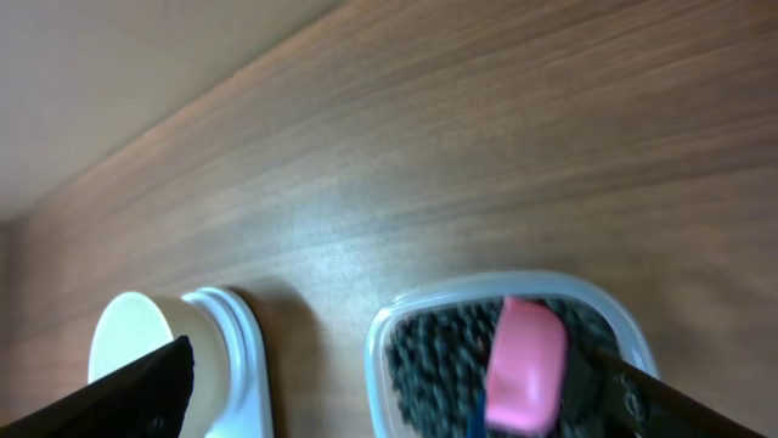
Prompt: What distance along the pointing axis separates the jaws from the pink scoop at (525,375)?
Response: Approx. 84 millimetres

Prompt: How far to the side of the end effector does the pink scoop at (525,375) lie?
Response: Right 74 millimetres

